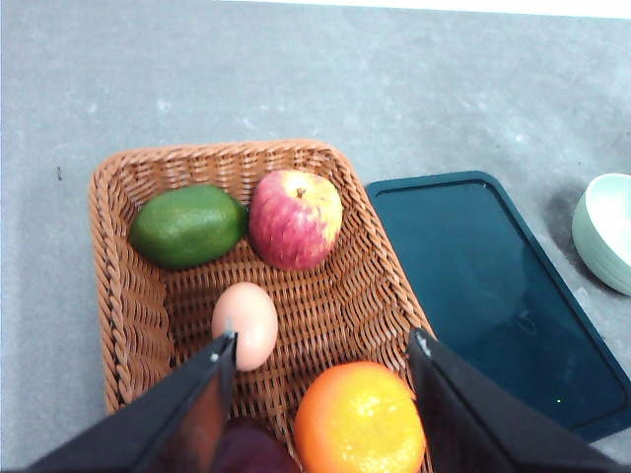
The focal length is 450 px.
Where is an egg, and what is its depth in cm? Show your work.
Position in the image: (244, 310)
Opposite edges: (224, 293), (269, 354)
Apparent span = √((269 - 224)² + (354 - 293)²) = 76 px
Actual span ≈ 5.1 cm
Distance from the camera = focal length · actual span / apparent span = 450 · 5.1 / 76 = 30.2 cm
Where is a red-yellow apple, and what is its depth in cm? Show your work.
Position in the image: (297, 204)
Opposite edges: (286, 269), (303, 171)
Apparent span = √((303 - 286)² + (269 - 171)²) = 99 px
Actual span ≈ 7.6 cm
Distance from the camera = focal length · actual span / apparent span = 450 · 7.6 / 99 = 34.5 cm
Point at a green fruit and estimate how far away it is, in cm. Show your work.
Position in the image: (189, 226)
Opposite edges: (131, 240), (246, 213)
Apparent span = √((246 - 131)² + (240 - 213)²) = 118 px
Actual span ≈ 8.2 cm
Distance from the camera = focal length · actual span / apparent span = 450 · 8.2 / 118 = 31.3 cm
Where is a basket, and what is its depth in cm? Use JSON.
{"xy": [351, 309], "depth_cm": 34.7}
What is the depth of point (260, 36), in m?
0.570
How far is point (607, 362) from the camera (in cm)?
38.7
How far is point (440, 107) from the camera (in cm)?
56.6
